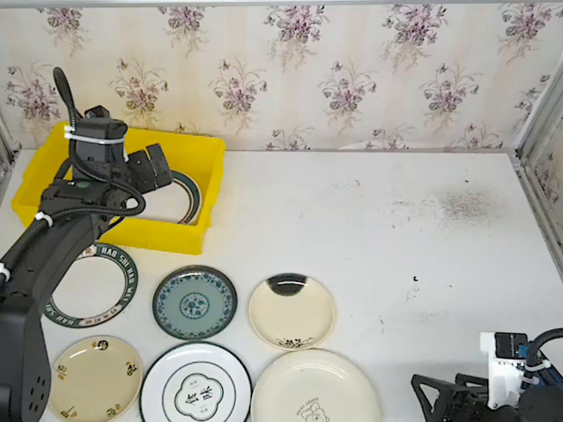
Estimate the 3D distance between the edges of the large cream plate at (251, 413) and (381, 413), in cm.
20.2
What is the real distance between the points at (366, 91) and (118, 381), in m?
0.772
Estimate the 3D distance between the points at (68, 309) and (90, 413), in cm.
19.2
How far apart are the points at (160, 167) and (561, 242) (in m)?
0.858
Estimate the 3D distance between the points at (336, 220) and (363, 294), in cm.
17.7
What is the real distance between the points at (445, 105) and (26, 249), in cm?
97.4
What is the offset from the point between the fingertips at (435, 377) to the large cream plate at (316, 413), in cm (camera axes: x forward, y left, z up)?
10.2, 15.2, -8.8
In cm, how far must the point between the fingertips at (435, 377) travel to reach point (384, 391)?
14.6
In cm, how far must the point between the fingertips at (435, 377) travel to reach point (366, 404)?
14.9
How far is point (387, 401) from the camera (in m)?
0.881
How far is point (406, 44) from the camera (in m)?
1.114
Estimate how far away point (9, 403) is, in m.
0.479
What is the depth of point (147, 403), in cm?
85.6
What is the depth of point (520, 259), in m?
1.066
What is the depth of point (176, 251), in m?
1.066
